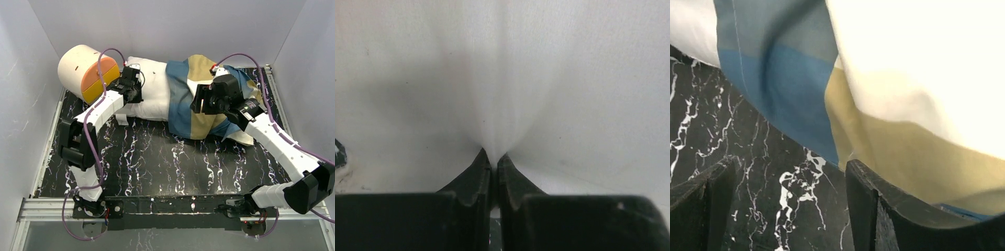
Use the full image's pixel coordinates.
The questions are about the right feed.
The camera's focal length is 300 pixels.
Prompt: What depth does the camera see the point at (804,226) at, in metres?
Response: 0.387

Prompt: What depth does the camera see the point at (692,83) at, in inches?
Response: 17.1

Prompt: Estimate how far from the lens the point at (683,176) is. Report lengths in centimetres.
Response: 43.4

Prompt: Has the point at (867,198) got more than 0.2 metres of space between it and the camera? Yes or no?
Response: No

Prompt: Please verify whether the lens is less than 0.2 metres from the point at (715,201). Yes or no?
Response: Yes

